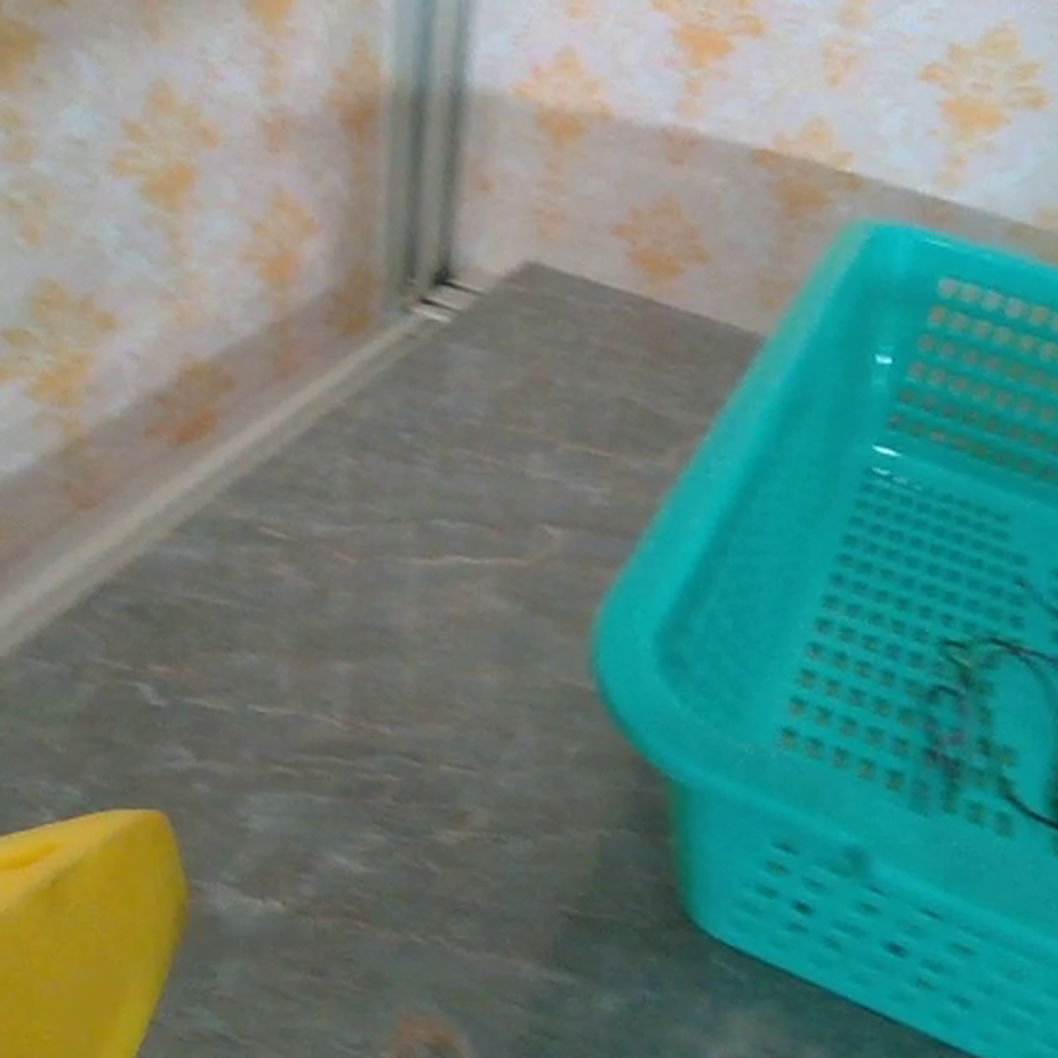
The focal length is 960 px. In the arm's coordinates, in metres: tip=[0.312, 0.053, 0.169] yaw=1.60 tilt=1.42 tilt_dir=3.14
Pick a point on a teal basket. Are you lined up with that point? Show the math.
Teal basket: pixel (698, 635)
Where the gripper would land if lowered straight down: below the image
Error right in the image ≈ 0.027 m
Error up in the image ≈ 0.119 m
Image right, in the arm's axes = (cos(yaw), sin(yaw)) = (cos(1.60), sin(1.60)) = (-0.029, 1.000)
Image up, in the arm's axes = (-sin(yaw), cos(yaw)) = (-1.000, -0.029)
Move = error right · image right + error up · image up = 0.027 · (-0.029, 1.000) + 0.119 · (-1.000, -0.029) = (-0.120, 0.024) m
Goal = tip + move = (0.312, 0.053) + (-0.120, 0.024) = (0.192, 0.077) m
Distance to move = √((-0.120)² + 0.024²) = 0.122 m
Lined up (within 0.02 m)? 0.122 ≥ 0.02, so no
